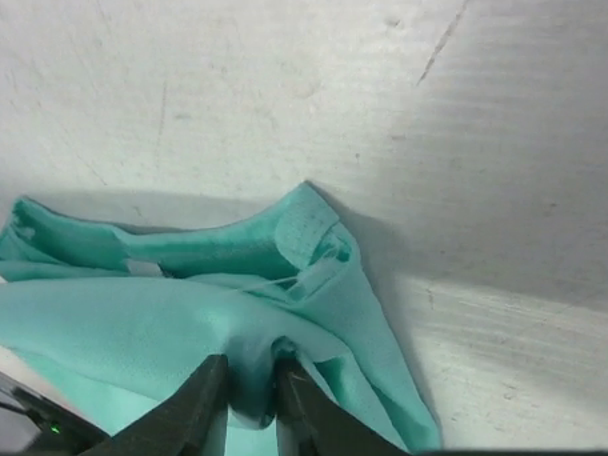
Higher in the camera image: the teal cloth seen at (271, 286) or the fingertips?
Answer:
the teal cloth seen at (271, 286)
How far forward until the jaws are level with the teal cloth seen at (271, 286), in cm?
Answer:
~2.6cm
